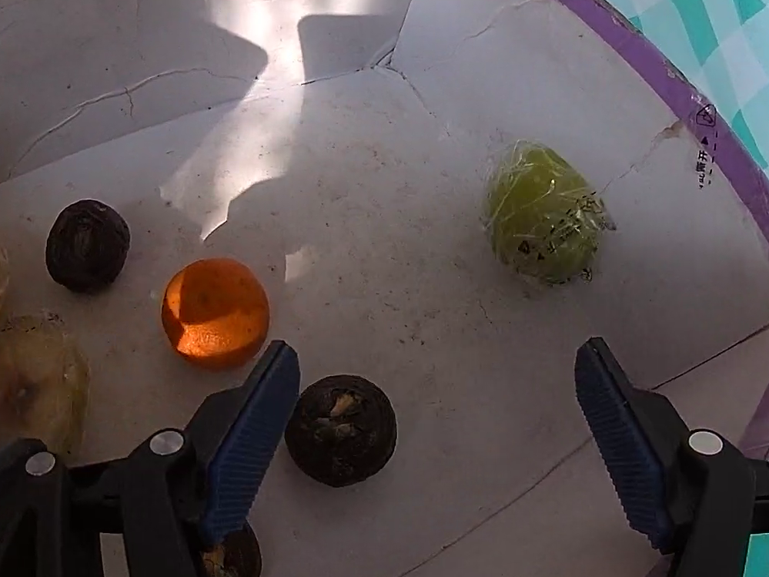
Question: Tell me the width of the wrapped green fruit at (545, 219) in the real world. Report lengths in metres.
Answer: 0.055 metres

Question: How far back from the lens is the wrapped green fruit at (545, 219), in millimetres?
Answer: 194 millimetres

